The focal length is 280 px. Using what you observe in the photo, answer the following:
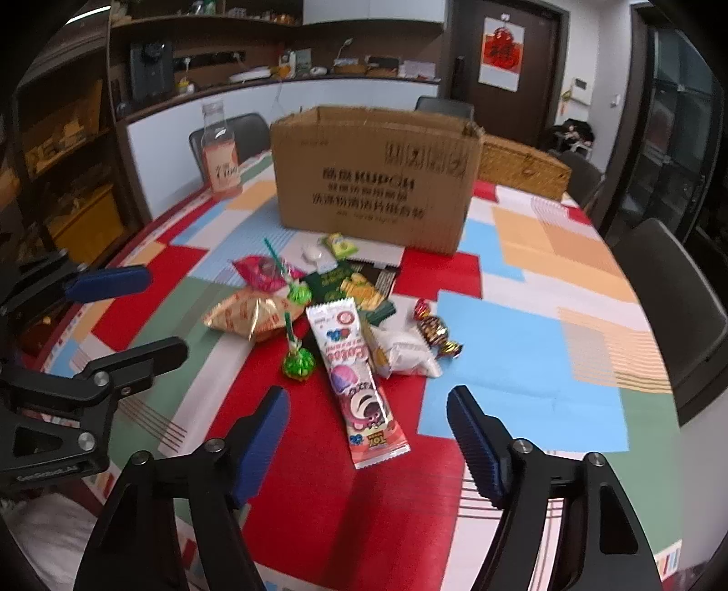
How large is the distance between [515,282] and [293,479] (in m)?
0.308

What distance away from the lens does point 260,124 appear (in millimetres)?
852

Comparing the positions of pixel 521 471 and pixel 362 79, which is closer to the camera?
pixel 521 471

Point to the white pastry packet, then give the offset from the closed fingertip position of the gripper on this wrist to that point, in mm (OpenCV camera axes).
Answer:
(405,355), offset (25, -7, 67)

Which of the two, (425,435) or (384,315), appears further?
(384,315)

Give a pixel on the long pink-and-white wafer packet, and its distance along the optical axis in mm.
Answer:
(355, 382), 191 mm

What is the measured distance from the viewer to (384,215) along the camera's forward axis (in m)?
0.307

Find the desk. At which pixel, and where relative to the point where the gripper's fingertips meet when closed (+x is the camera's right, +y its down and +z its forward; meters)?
(523, 282), offset (0.189, -0.074, 0.176)

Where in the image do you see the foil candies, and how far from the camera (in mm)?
[435,330], 229 mm

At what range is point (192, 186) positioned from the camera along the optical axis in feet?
3.090

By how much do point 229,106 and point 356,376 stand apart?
4.676 ft

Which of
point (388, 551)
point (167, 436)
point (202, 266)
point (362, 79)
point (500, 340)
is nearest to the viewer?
point (388, 551)

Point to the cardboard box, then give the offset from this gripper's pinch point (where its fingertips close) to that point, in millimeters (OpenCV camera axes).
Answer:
(373, 177), offset (4, -180, 144)

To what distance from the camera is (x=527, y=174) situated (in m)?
0.500

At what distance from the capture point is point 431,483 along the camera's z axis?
161 millimetres

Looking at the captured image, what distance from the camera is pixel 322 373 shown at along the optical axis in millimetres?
217

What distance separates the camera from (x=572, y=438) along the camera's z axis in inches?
6.86

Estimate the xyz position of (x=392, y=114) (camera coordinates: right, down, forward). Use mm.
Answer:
(34, -282, 326)

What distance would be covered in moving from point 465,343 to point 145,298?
0.366 meters

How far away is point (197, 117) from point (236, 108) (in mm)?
267

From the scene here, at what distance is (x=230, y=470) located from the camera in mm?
64

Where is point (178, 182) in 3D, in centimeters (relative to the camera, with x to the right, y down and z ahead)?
(-77.5, -53.4, 85.6)
